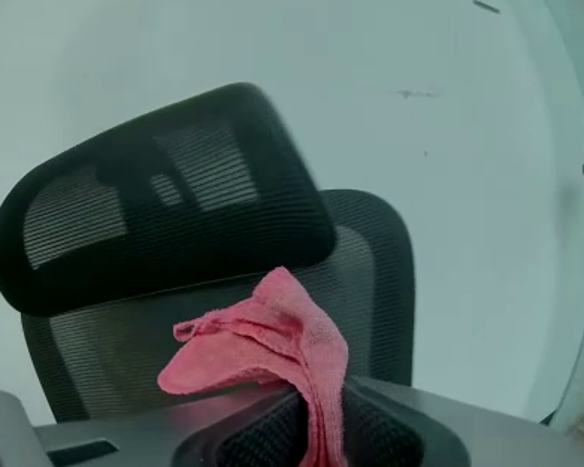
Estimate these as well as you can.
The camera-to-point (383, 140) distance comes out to 298 millimetres.
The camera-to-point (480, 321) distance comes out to 301 millimetres.
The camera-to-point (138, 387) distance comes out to 198 millimetres.
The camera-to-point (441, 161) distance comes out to 296 millimetres.
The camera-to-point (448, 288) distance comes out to 302 millimetres.
